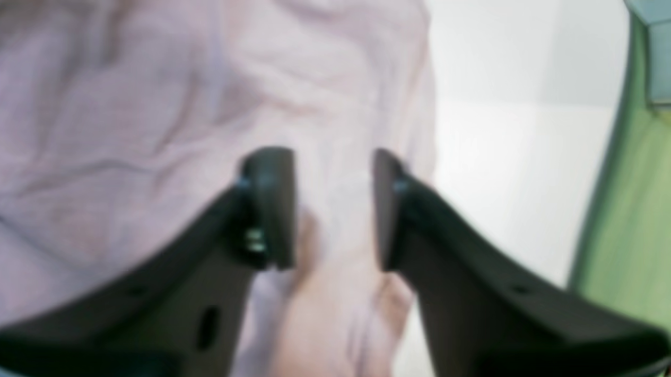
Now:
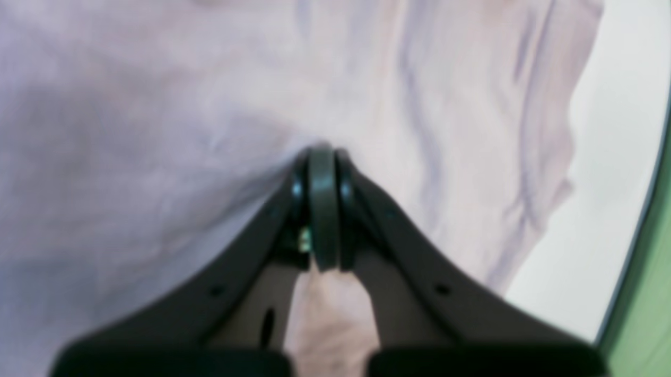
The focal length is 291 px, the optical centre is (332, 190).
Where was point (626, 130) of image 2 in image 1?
[538, 243]
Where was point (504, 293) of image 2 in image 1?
hidden
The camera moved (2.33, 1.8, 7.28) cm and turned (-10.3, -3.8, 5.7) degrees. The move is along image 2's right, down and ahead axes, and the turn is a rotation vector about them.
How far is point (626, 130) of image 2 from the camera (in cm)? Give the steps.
Same point in image 1: (538, 243)
Lens distortion: small
Corrected for the turn = (538, 243) rotated by (10.3, 3.8, -5.7) degrees = (568, 169)
Parallax in x = 568 - 626 = -58 px
Pixels from centre = 568 - 332 = 236 px
Depth = (focal length * move right - pixels from centre * move ahead) / parallax = (291 * 2.33 - 236 * 7.28) / (-58) = (678.03 - 1718.08) / (-58) = -1040.05 / (-58) = 17.9 cm
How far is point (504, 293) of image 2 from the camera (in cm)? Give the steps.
Same point in image 1: hidden, so can't triangulate
Depth ~ 16.3 cm
